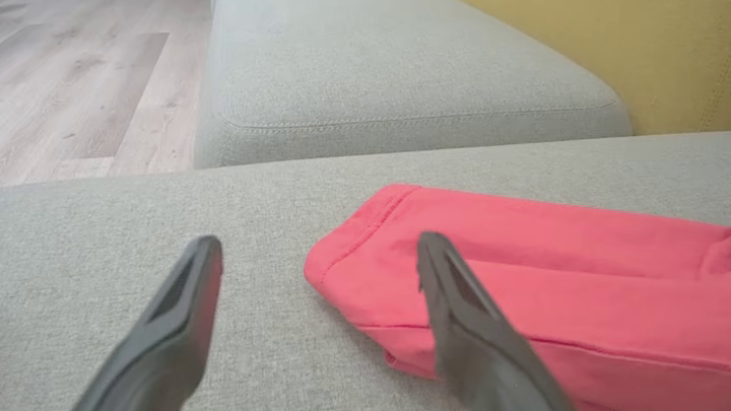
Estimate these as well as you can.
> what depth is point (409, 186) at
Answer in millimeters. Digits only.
314
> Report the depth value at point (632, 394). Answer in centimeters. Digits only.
18.8
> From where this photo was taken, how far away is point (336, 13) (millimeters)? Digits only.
881
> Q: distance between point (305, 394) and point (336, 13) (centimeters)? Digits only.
79.1
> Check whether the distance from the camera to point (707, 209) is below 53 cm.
Yes.
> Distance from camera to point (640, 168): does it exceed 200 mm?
Yes.
